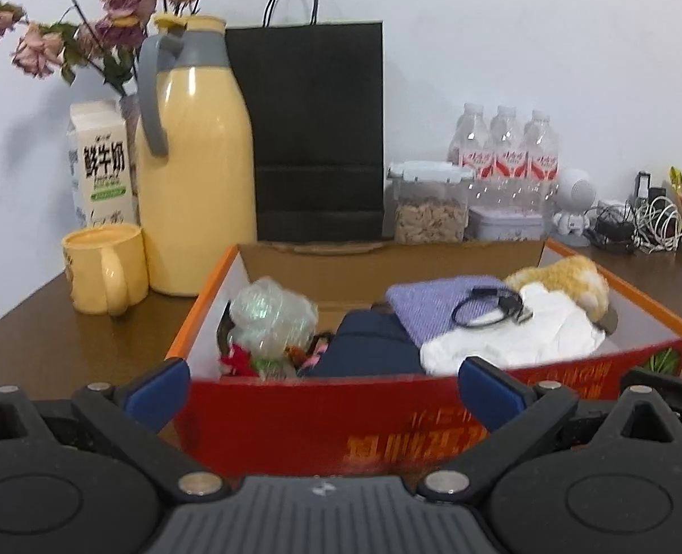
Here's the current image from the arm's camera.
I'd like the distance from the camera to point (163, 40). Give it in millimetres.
335 millimetres
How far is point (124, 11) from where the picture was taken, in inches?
14.7 inches
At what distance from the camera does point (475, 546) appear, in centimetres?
4.7 centimetres
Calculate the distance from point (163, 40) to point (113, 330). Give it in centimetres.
28.7 centimetres
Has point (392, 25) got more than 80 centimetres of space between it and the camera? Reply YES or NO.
NO
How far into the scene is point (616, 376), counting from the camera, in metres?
0.204 metres
